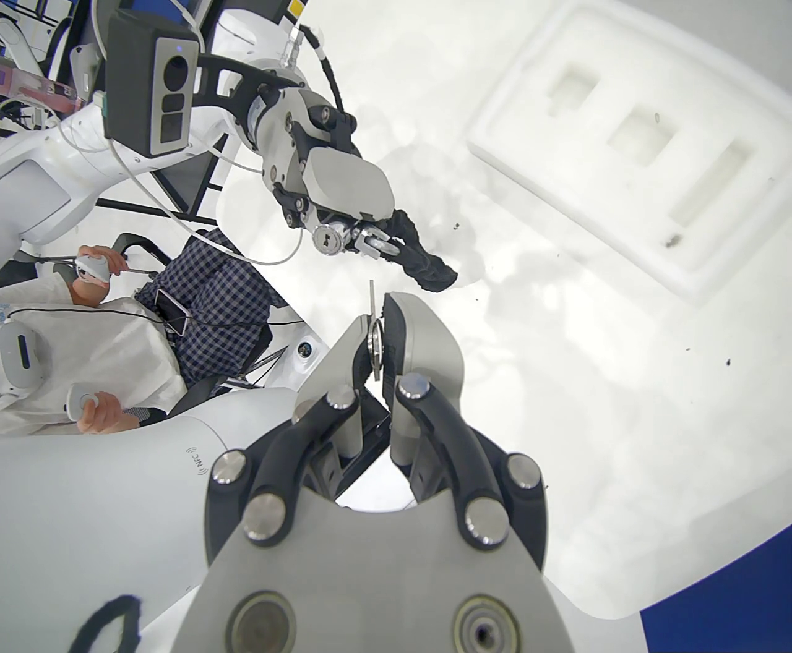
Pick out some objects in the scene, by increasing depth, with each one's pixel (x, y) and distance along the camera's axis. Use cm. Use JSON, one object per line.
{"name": "white foam tray", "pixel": [663, 146], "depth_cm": 28.2}
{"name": "smartphone", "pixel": [176, 316], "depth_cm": 77.5}

